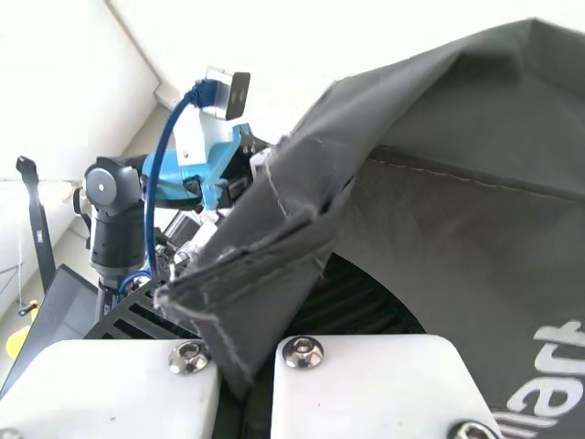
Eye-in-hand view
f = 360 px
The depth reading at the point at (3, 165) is 2.78 m.
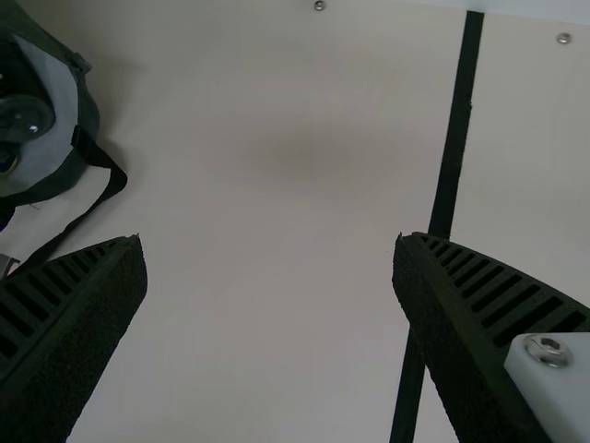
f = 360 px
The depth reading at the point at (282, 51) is 0.40 m.
